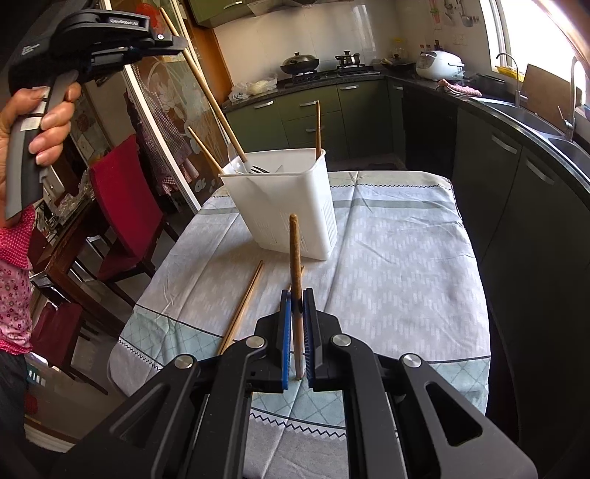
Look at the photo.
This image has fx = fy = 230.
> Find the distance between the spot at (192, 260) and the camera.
43.6 cm from the camera.
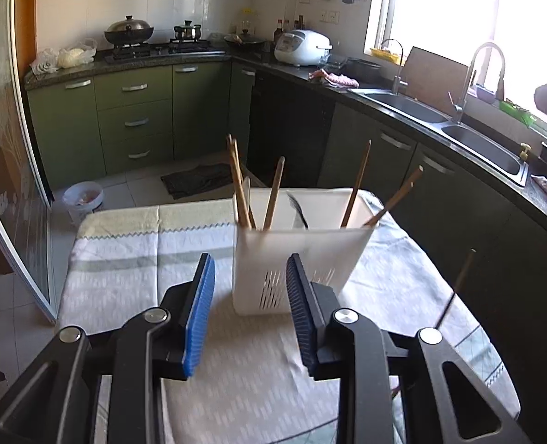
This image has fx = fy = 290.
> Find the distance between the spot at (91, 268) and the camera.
35.8 cm from the camera.
